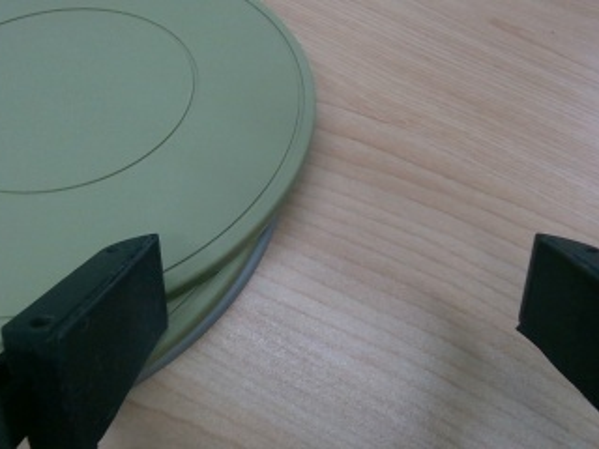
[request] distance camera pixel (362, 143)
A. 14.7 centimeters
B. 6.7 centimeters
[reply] A.
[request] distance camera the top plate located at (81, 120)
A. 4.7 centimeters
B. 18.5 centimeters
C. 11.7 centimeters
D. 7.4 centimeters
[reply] C.
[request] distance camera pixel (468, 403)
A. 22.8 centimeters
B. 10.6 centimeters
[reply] B.
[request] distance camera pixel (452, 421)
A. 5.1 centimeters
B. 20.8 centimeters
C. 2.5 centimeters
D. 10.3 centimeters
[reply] D.
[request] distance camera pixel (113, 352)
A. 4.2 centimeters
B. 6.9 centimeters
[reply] B.
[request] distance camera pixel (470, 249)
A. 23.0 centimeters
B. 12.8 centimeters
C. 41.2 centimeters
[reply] B.
